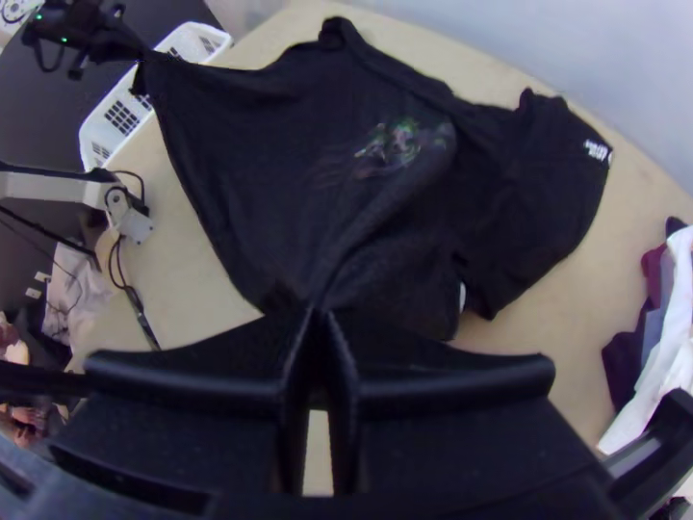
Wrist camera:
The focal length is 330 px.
Between pixel 375,467 and pixel 289,72, the greater distance from the camera belongs to pixel 289,72.
The camera is separated from pixel 98,41 by 27.3 cm.
The additional distance from the camera to pixel 266,63, beyond pixel 579,364, is 29.8 cm.
In the real scene, pixel 266,63 and pixel 579,364 are separated by 78.3 cm, point to point.
Pixel 543,28 appears at a camera distance of 37.1 cm.
The distance between the camera and pixel 190,326 comes out to 46.3 cm.
Measured in 3D, the distance from pixel 543,28 to pixel 375,467 is 61.2 cm.
